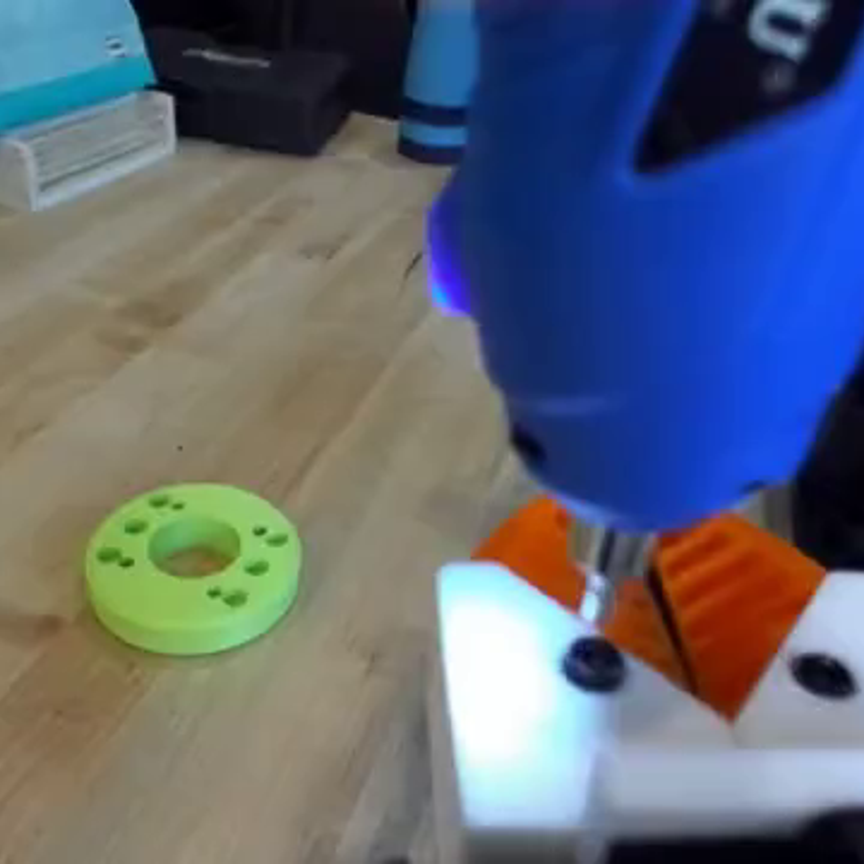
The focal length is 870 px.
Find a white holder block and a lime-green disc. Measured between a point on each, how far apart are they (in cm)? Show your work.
White holder block: pixel (42, 164), depth ≈ 66.9 cm
Lime-green disc: pixel (176, 613), depth ≈ 33.9 cm
Difference across the image ≈ 33.7 cm
Depth difference = 66.9 − 33.9 = 33.0 cm
Distance = √(difference across the image² + depth difference²) = √(33.7² + 33.0²) = 47.2 cm
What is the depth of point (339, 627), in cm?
36.7
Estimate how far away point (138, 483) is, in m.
0.427
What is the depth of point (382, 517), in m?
0.427
